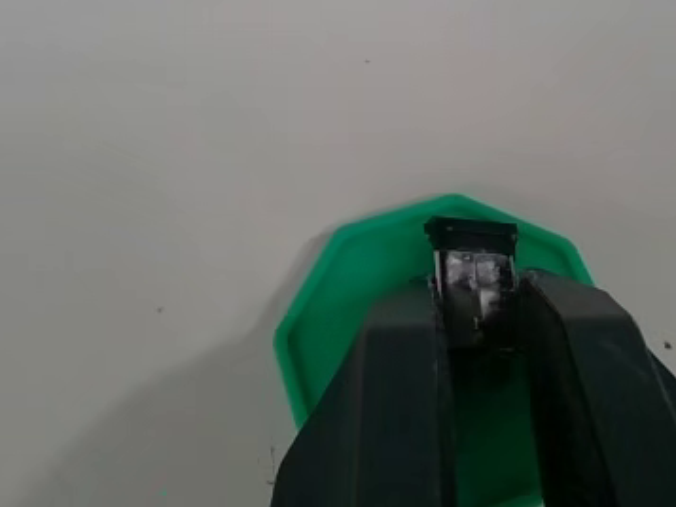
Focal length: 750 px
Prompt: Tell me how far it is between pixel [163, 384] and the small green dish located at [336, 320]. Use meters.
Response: I get 0.026 meters.

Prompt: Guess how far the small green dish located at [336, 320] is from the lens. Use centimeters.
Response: I'd say 10.6 centimeters.

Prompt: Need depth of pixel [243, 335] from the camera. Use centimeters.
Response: Roughly 11.0 centimeters.

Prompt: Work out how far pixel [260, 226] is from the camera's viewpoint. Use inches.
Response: The depth is 4.7 inches.

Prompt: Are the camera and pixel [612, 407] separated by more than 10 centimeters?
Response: nope

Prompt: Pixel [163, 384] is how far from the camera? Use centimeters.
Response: Somewhere near 10.9 centimeters.

